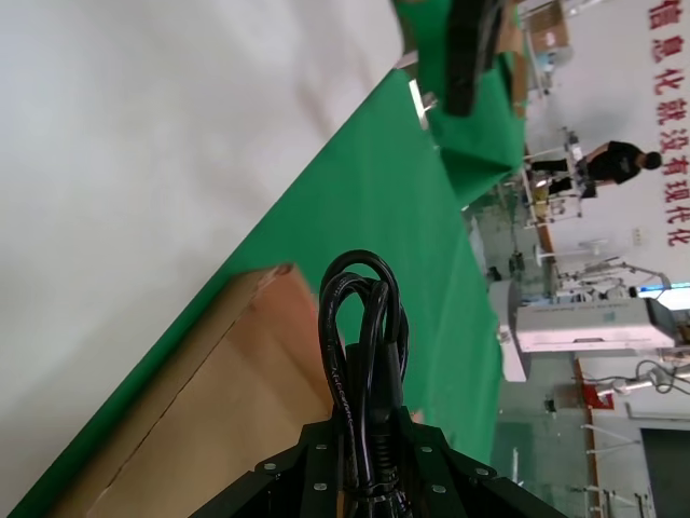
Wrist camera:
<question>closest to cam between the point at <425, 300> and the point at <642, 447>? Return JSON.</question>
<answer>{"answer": "point at <425, 300>"}</answer>
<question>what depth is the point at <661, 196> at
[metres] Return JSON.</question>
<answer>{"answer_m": 4.62}</answer>
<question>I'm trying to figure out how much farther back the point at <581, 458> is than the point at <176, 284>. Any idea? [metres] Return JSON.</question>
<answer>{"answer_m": 5.38}</answer>
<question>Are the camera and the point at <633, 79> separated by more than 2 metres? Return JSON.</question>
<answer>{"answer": true}</answer>
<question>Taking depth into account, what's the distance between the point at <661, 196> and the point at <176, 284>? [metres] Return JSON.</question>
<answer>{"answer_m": 5.70}</answer>
